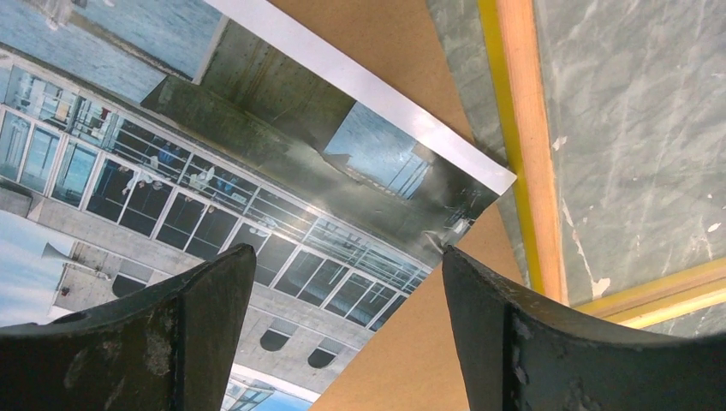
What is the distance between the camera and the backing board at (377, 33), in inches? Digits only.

6.5

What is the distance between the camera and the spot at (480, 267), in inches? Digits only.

4.5

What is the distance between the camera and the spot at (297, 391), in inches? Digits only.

11.0

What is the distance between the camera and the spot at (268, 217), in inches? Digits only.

8.0

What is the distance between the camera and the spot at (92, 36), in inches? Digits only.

6.0

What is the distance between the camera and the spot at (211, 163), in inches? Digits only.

7.3

